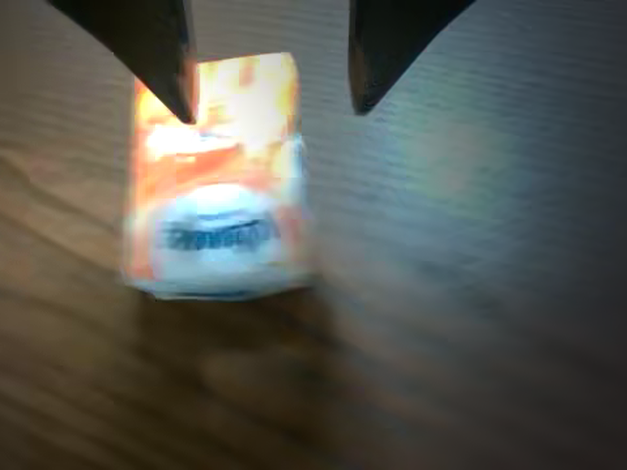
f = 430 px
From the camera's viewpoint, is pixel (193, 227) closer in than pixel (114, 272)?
yes

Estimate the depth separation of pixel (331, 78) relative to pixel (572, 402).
approximately 0.045m

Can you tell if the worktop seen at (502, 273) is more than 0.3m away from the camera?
no

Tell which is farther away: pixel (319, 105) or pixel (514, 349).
pixel (319, 105)

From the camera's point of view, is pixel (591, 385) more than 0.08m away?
yes

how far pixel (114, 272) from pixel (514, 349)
approximately 0.130m

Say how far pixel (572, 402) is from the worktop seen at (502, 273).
approximately 0.039m

